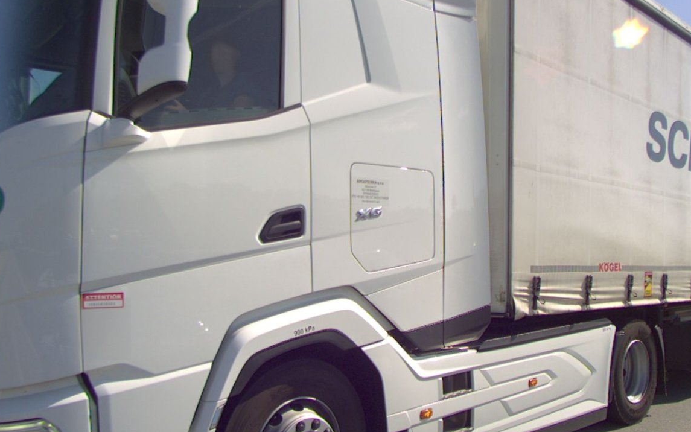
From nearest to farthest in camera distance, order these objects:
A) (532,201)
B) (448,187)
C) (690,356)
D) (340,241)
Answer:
(340,241) → (448,187) → (532,201) → (690,356)

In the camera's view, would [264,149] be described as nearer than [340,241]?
Yes

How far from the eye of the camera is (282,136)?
10.3 ft

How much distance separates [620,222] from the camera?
17.8 ft

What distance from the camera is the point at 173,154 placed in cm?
294

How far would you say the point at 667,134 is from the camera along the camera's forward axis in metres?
6.16

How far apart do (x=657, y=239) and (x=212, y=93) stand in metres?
4.85

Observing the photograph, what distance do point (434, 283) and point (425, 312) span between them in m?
0.20

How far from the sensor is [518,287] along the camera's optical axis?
452 centimetres

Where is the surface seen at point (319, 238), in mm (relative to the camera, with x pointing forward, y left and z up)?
(3247, 141, -117)

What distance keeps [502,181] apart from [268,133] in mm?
1985

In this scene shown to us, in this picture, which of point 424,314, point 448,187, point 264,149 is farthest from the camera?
point 448,187

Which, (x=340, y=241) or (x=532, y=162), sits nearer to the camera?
(x=340, y=241)

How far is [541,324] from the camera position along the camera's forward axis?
5.29m

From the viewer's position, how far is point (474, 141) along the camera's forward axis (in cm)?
419

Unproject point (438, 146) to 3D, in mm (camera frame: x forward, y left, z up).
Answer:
(3934, -600, 428)

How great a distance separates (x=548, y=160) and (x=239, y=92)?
2687 mm

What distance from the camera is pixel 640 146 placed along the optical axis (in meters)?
5.75

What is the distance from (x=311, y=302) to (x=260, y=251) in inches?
16.2

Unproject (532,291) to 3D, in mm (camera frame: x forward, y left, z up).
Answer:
(4524, -1415, -554)

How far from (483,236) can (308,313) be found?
1593 mm

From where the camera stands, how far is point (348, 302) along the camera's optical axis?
136 inches

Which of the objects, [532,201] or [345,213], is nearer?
[345,213]
